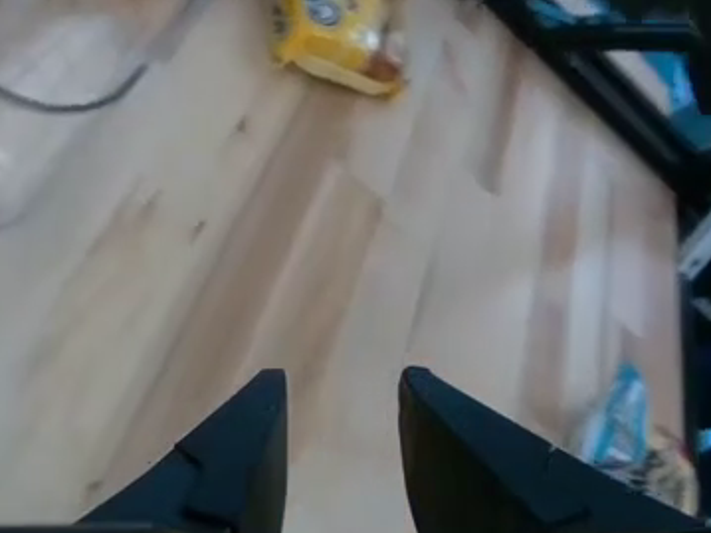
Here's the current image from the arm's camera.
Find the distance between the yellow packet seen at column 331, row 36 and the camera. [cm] 38.9
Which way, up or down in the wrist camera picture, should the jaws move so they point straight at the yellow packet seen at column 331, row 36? up
